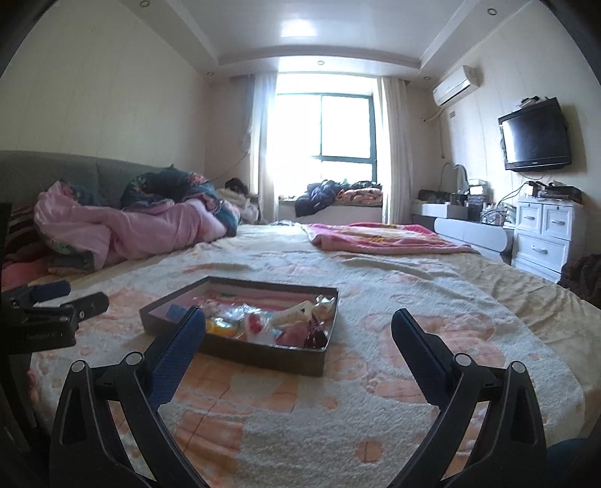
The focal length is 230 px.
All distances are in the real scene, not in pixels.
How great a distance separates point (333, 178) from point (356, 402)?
3.479 m

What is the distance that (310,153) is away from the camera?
11.190 feet

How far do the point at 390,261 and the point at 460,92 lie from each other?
2598 millimetres

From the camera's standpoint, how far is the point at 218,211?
1.344m

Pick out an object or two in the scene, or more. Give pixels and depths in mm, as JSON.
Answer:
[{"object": "box", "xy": [262, 355], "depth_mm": 253}]

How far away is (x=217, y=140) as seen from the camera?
114.32 inches

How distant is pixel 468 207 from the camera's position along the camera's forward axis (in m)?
1.954

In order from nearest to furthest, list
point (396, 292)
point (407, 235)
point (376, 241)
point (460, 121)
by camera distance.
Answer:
point (396, 292) → point (376, 241) → point (407, 235) → point (460, 121)

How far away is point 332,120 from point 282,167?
47.62 inches

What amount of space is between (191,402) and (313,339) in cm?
17.9

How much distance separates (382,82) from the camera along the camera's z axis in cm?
250.2

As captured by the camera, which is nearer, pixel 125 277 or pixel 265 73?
pixel 125 277

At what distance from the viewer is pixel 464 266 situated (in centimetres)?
66.2

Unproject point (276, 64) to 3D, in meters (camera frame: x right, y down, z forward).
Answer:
(-0.287, -2.444, 2.375)

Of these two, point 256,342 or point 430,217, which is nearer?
point 256,342

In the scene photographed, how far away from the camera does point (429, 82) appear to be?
7.531 ft

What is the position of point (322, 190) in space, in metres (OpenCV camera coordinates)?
(0.329, -0.742, 2.993)

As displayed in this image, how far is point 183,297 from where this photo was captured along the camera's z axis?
42.0 centimetres
